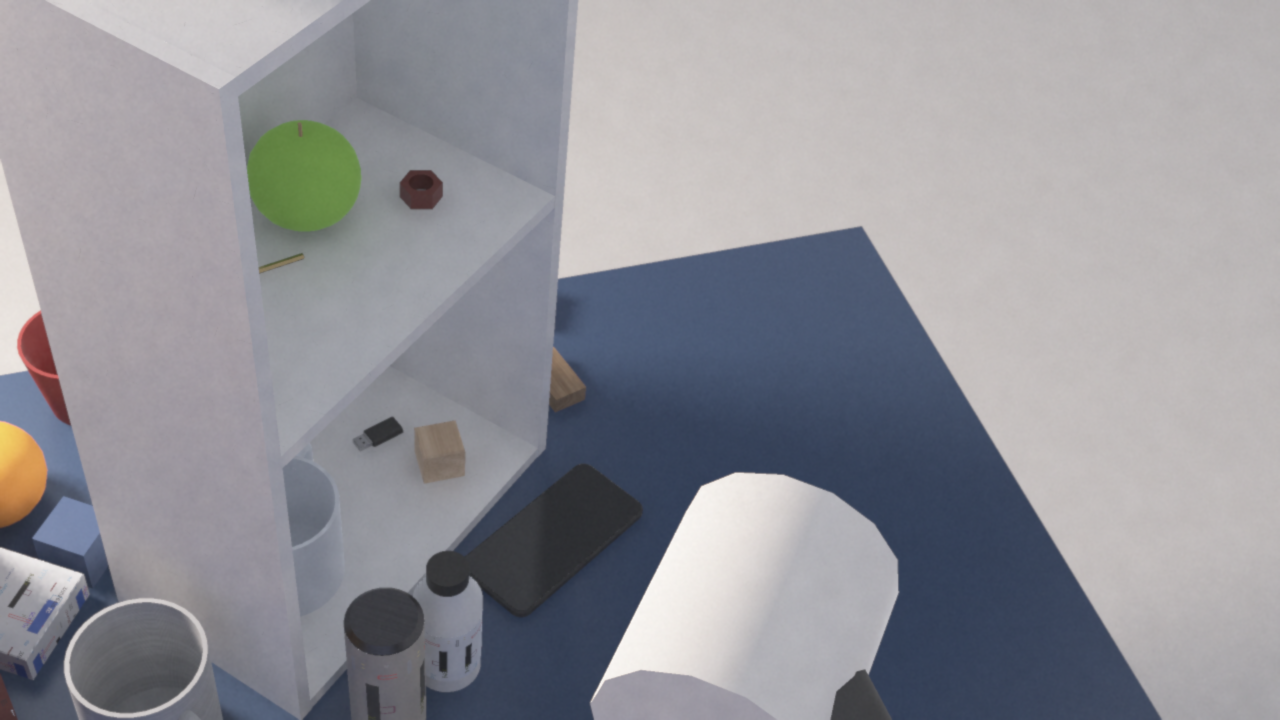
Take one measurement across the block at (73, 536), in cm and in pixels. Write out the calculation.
Actual size ≈ 5.0 cm
Edge pixels: (45, 521), (105, 555)
Apparent size = √((105 - 45)² + (555 - 521)²) = 69 px
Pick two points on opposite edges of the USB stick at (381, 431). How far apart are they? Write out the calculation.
Actual size ≈ 3.9 cm
Edge pixels: (355, 445), (398, 423)
Apparent size = √((398 - 355)² + (445 - 423)²) = 48 px
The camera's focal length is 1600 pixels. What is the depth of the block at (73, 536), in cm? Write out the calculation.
Depth = focal length · actual size / apparent size = 1600 · 5.0 / 69 = 115.9 cm
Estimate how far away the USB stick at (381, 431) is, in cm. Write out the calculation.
Depth = focal length · actual size / apparent size = 1600 · 3.9 / 48 = 130.0 cm
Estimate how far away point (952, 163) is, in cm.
266.3
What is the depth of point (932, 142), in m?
2.695
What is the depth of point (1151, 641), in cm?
205.2
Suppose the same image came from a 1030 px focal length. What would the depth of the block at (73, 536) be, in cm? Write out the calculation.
Depth = focal length · actual size / apparent size = 1030 · 5.0 / 69 = 74.6 cm
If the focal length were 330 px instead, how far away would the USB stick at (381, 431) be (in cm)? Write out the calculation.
Depth = focal length · actual size / apparent size = 330 · 3.9 / 48 = 26.8 cm
